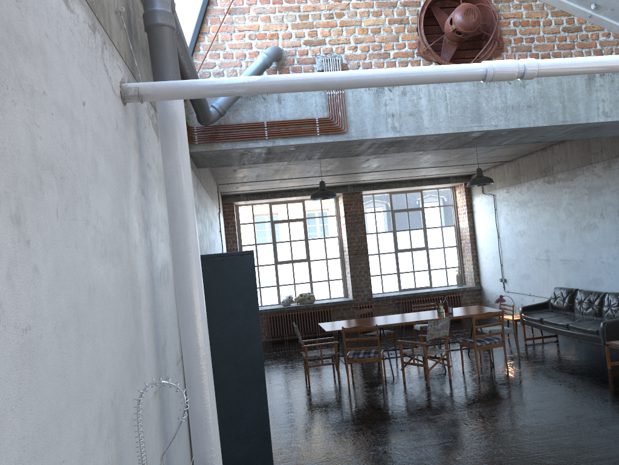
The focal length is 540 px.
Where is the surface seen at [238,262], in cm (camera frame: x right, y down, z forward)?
(-70, 30, 529)

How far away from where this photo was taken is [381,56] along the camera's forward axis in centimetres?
622

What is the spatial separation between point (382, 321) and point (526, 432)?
11.9 ft

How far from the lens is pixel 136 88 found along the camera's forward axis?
2637 millimetres

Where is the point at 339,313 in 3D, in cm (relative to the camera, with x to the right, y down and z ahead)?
(80, 216, 1432)

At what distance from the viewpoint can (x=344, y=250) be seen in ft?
48.8

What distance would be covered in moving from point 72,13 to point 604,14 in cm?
644

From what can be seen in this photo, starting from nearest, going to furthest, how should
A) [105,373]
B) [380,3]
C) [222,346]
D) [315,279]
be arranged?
[105,373] → [222,346] → [380,3] → [315,279]

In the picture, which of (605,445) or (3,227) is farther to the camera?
(605,445)

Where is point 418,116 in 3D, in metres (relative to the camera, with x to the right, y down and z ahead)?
(1.25, -1.32, 6.13)

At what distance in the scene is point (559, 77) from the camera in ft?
20.8

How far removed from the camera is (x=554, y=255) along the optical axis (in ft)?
36.4

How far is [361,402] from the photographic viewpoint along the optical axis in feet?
25.3

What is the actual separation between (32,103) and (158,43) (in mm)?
1581

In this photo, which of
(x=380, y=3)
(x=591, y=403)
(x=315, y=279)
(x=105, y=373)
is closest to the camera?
(x=105, y=373)

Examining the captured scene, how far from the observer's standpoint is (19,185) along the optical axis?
52.1 inches

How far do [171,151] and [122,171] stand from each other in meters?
0.43

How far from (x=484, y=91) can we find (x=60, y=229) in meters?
5.64

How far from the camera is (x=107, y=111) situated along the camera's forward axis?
7.60 ft

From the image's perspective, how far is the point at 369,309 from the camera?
10.8 metres

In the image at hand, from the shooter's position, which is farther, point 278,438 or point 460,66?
point 278,438

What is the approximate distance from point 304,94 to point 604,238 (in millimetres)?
6562

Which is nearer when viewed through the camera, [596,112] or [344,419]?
[596,112]
